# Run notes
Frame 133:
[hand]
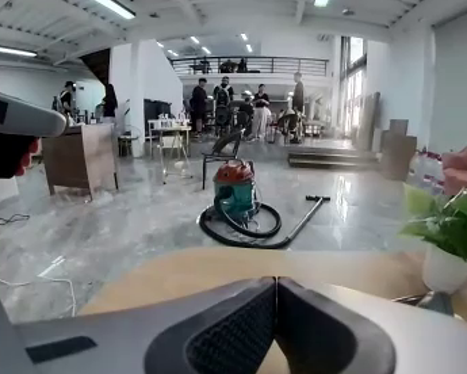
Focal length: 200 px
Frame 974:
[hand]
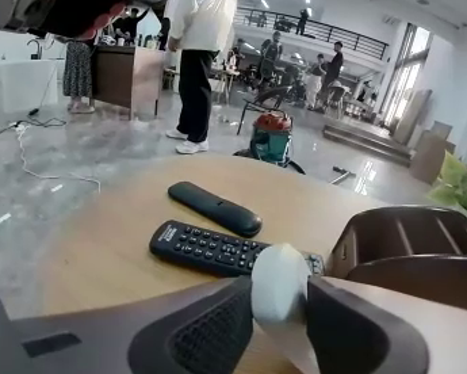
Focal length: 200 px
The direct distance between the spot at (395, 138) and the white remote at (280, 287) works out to 5.0 m.
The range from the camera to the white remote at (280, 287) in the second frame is 0.1 m.
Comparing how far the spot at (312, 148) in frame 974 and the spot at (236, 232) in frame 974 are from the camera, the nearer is the spot at (236, 232) in frame 974.
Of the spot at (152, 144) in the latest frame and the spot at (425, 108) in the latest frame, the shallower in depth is the spot at (152, 144) in the latest frame.
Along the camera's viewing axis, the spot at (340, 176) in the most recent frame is 1.7 m out.
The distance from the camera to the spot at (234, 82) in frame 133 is 4.9 m.
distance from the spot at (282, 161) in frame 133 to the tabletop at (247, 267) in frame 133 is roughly 3.5 m
